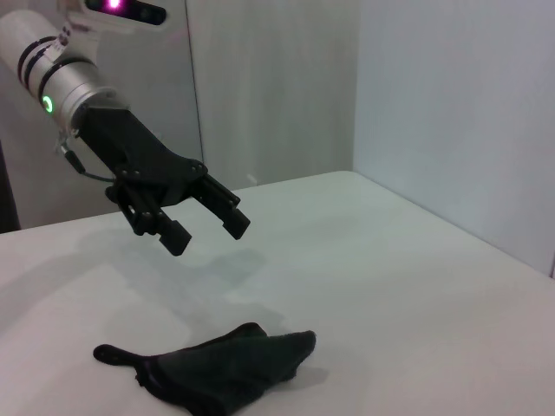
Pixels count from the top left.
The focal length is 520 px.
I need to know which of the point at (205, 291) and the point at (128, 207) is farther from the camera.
the point at (205, 291)
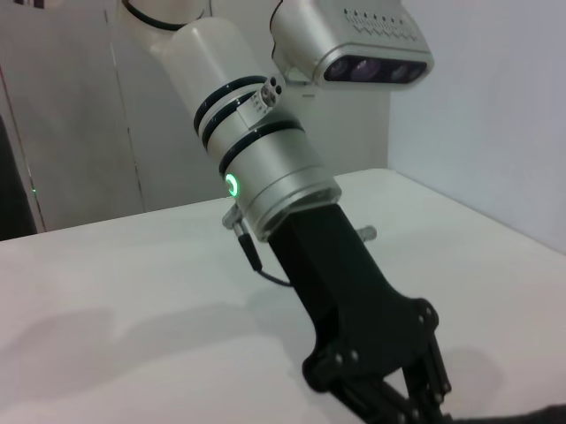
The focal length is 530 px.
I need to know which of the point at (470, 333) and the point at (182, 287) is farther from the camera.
the point at (182, 287)
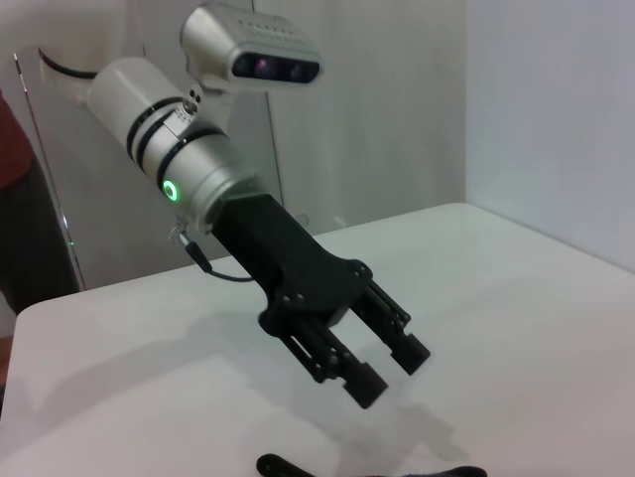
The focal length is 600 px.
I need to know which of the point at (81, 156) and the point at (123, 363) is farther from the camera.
the point at (81, 156)
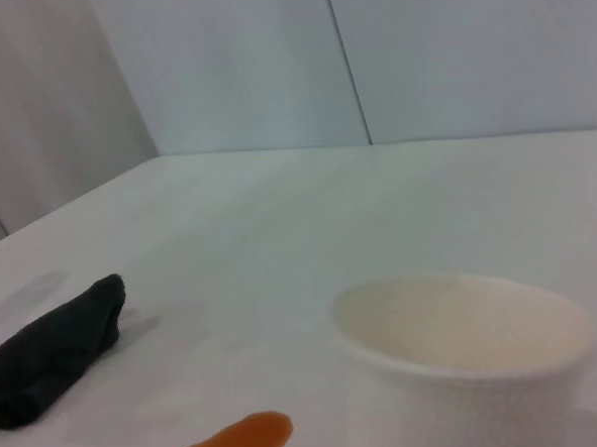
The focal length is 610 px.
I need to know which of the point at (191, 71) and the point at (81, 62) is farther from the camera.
the point at (81, 62)
